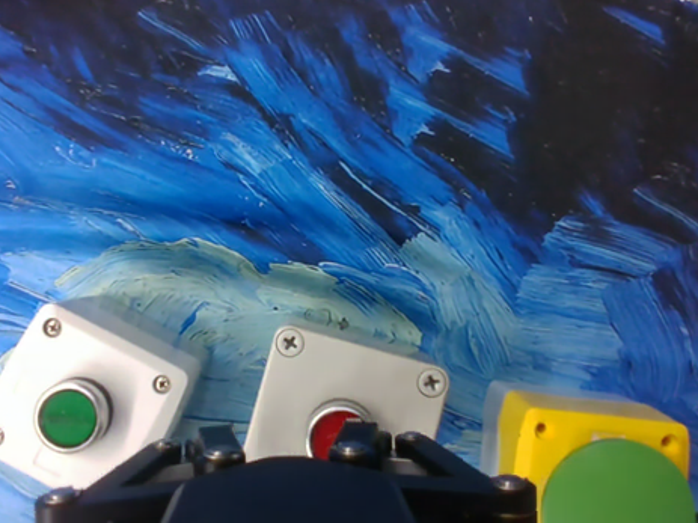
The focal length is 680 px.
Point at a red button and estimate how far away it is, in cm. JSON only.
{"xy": [326, 422], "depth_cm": 25.9}
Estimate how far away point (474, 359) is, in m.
0.347
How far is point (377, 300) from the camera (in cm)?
34.9
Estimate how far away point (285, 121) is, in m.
0.353
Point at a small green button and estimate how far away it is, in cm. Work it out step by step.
Location: (68, 410)
Endpoints: (46, 440), (88, 398)
Size in pixels = √((88 − 46)² + (440 − 398)²) = 59 px
Real size ≈ 2.3 cm
Distance from the camera = focal length × real size ÷ size in pixels = 680 × 2.3 ÷ 59 = 26.5 cm
